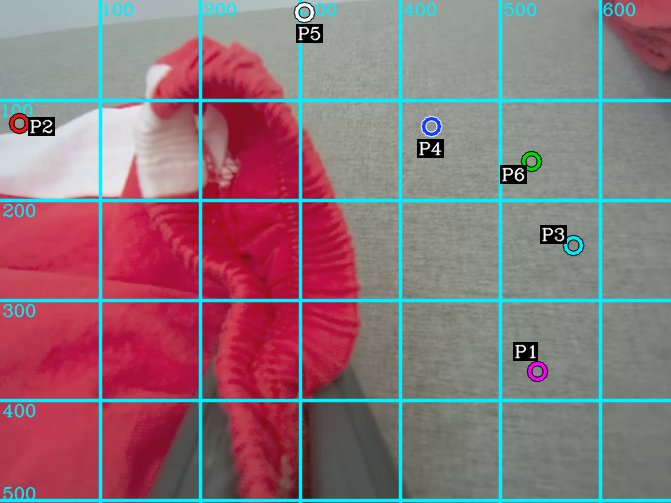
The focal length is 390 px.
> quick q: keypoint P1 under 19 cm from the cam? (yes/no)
Yes.
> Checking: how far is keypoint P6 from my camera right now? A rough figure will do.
16 cm.
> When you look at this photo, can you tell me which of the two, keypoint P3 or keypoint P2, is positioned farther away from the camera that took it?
Keypoint P2.
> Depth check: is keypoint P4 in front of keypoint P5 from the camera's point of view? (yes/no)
Yes.
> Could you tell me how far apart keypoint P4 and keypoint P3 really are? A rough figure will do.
7 cm.
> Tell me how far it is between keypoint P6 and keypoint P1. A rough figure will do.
8 cm.
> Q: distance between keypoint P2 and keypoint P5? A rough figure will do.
19 cm.
